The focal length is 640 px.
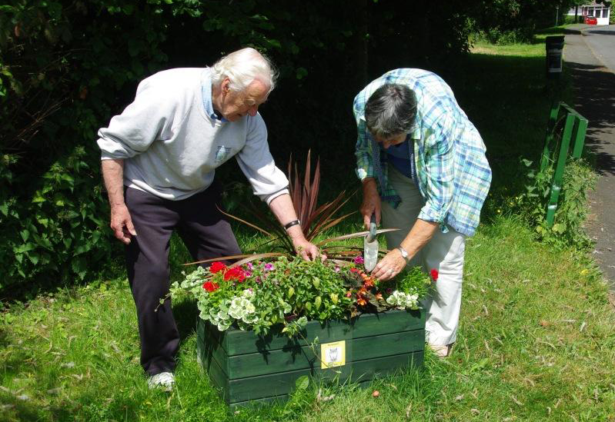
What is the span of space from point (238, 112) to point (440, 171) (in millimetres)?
1032

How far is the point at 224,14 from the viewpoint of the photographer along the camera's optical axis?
4777 mm

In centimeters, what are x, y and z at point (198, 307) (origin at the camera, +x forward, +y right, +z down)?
(308, -53, 47)

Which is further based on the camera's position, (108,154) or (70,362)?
(70,362)

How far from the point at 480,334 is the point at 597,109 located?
12.0 meters

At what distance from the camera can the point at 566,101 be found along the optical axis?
1398 centimetres

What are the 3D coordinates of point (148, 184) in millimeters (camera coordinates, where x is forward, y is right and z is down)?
(3219, -803, -137)

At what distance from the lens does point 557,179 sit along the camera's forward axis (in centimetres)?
554

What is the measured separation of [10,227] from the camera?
13.7ft

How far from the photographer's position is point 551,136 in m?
6.39

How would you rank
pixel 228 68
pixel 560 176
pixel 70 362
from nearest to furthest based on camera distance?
pixel 228 68 → pixel 70 362 → pixel 560 176

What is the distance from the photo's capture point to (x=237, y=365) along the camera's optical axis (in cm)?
306

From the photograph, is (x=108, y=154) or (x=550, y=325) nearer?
(x=108, y=154)

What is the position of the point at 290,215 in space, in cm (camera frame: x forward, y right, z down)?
(343, -9, 2)

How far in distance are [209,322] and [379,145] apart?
52.1 inches

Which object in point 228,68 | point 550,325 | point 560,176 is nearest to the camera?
point 228,68

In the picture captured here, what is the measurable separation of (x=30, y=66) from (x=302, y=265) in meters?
2.32

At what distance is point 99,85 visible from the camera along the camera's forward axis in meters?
4.45

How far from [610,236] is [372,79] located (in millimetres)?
5115

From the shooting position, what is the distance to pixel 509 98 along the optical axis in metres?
13.9

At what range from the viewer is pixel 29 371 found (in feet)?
11.7

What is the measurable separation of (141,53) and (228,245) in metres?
1.86

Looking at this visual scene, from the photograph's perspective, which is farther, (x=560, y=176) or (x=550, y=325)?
(x=560, y=176)
